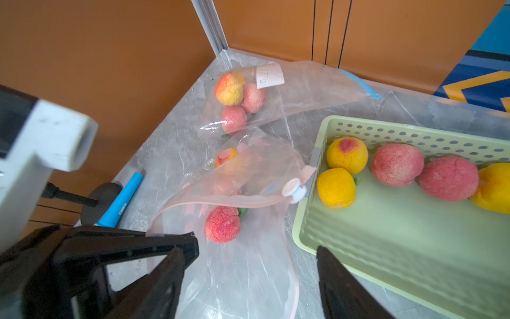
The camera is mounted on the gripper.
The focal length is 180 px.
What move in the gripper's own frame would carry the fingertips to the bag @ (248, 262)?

left 0.1 inches, down 8.5 inches, forward 5.7 inches

